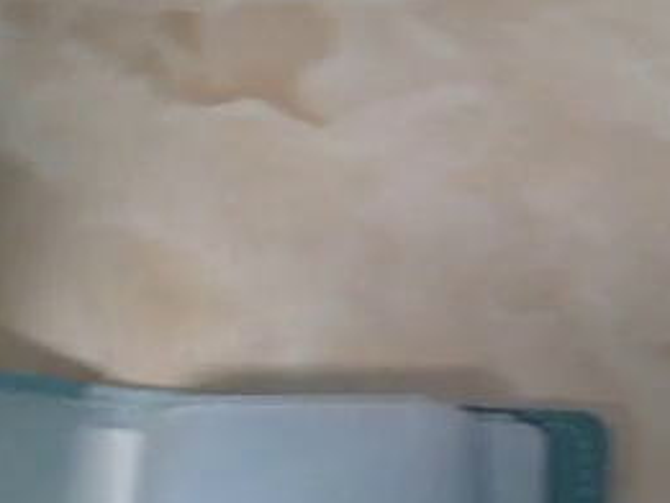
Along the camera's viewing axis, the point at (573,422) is 18 cm out.
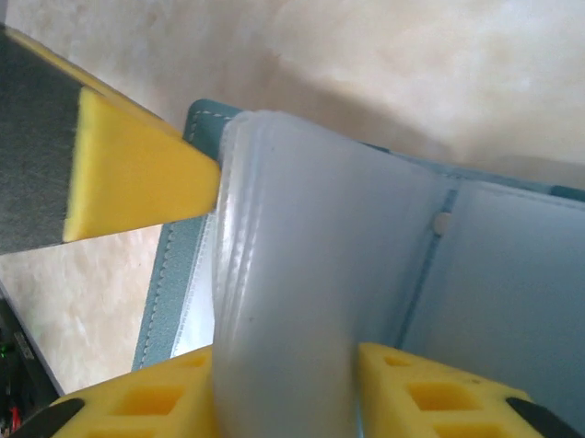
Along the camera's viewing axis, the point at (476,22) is 10 cm out.
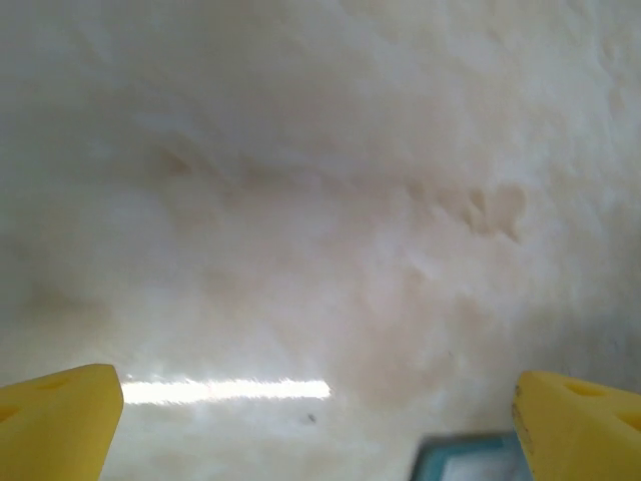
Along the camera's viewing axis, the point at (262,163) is 13 cm out.
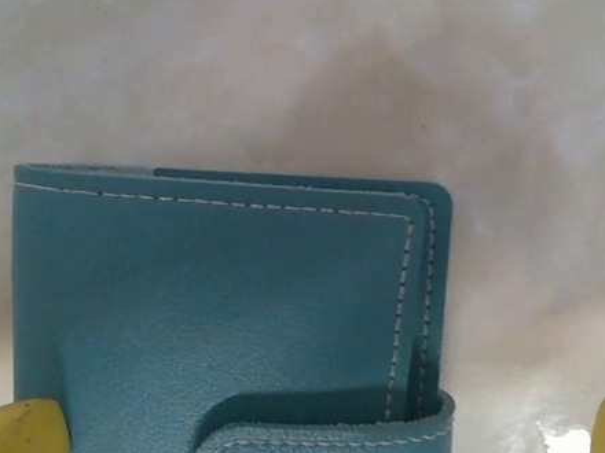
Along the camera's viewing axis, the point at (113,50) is 11 cm out.
